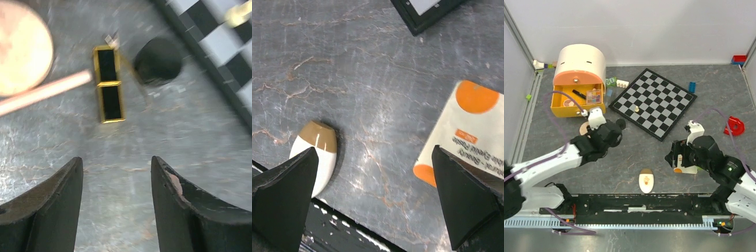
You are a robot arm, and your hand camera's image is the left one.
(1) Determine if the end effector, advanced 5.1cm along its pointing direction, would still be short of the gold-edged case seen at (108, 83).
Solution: yes
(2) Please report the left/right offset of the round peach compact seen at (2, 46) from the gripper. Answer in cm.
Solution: left by 10.6cm
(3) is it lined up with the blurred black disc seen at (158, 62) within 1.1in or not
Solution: no
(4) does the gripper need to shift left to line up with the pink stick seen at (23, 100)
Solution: yes
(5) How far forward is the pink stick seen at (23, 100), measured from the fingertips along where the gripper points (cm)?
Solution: approximately 9.3cm
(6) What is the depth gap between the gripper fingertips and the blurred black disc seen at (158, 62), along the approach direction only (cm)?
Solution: approximately 12.7cm
